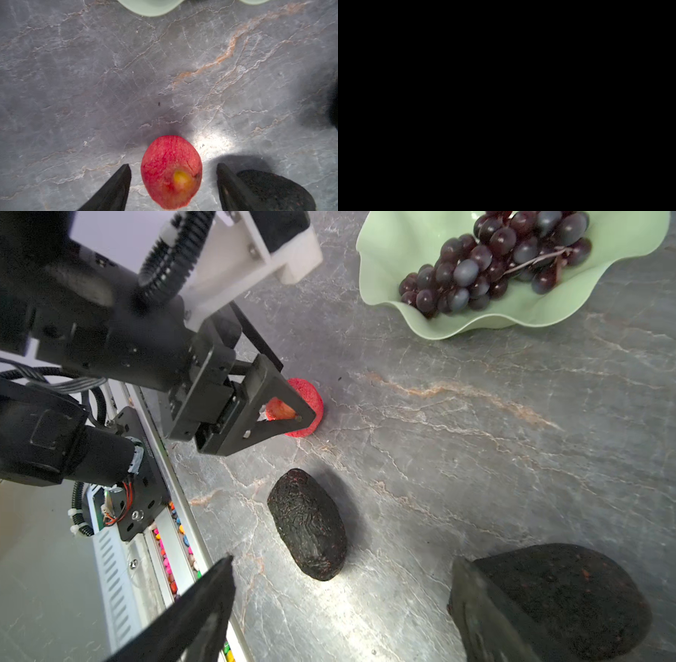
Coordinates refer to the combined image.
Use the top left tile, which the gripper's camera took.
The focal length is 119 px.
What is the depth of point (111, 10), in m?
0.122
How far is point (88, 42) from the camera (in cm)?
12.4
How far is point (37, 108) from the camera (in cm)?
12.8
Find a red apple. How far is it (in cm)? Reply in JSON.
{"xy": [171, 175], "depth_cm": 9.5}
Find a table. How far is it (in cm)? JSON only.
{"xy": [91, 73], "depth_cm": 12.7}
